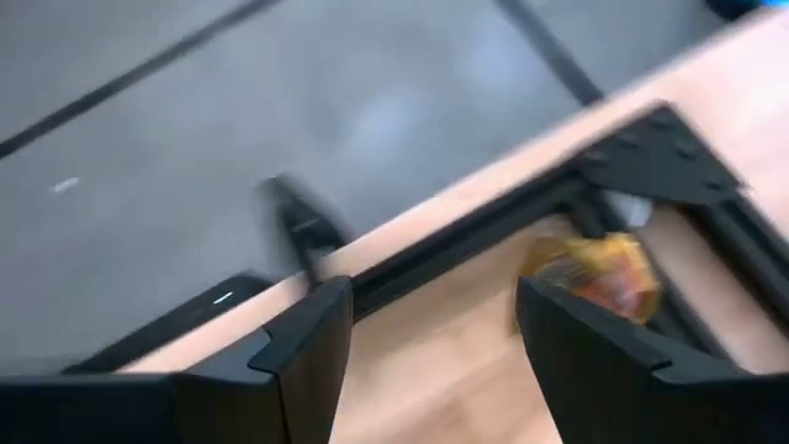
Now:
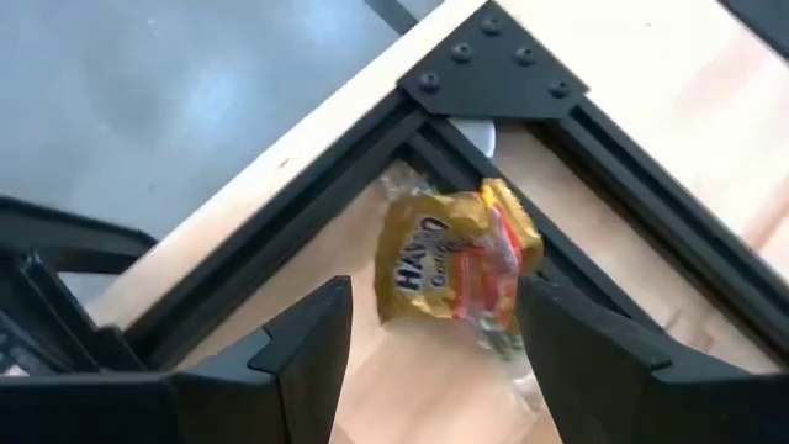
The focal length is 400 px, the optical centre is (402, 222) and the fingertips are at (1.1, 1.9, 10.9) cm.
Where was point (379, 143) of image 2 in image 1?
[543, 198]
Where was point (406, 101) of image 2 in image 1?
[573, 170]
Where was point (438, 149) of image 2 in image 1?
[591, 211]
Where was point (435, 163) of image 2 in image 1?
[586, 221]
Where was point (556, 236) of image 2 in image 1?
[680, 302]
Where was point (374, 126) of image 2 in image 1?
[544, 185]
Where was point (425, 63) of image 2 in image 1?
[600, 144]
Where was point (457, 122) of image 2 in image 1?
[615, 194]
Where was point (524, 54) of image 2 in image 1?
[688, 149]
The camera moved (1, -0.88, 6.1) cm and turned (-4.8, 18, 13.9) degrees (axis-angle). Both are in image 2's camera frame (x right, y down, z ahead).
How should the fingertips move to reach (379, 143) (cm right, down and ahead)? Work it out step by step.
In image 1: (543, 198)
Lens distortion: small
Corrected for the turn = (543, 198) rotated by (4.8, -18, -13.9) degrees = (401, 149)
Shift in x = 401 - 379 = 22 px
Pixels from centre = 401 - 402 = -1 px
Depth = (focal length × move right - pixels from centre × move ahead) / shift = (400 × 1 - (-1) × 6.1) / 22 = (400 - (-6.1)) / 22 = 406.1 / 22 = 18.5 cm
Right of the camera = (x - centre x) × depth / focal length = (379 - 402) × 18.5 / 400 = -1.1 cm
Down from the camera = (y - centre y) × depth / focal length = (143 - 222) × 18.5 / 400 = -3.7 cm
From the fingertips = (right, down, depth) - fingertips = (-1.1, -3.7, 18.5) - (1.1, 1.9, 10.9) = (-2.2, -5.6, 7.6) cm
Between the fingers? no
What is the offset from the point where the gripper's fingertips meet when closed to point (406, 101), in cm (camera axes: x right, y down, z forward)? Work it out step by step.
In image 1: (573, 170)
Lens distortion: small, but there's too little parallax to triangulate reliably
Depth ≈ 18.4 cm
Right of the camera = (x - centre x) × depth / focal length = (406 - 402) × 18.4 / 400 = 0.2 cm
Down from the camera = (y - centre y) × depth / focal length = (101 - 222) × 18.4 / 400 = -5.6 cm
From the fingertips = (right, down, depth) - fingertips = (0.2, -5.6, 18.4) - (1.1, 1.9, 10.9) = (-0.9, -7.5, 7.5) cm
Between the fingers? no
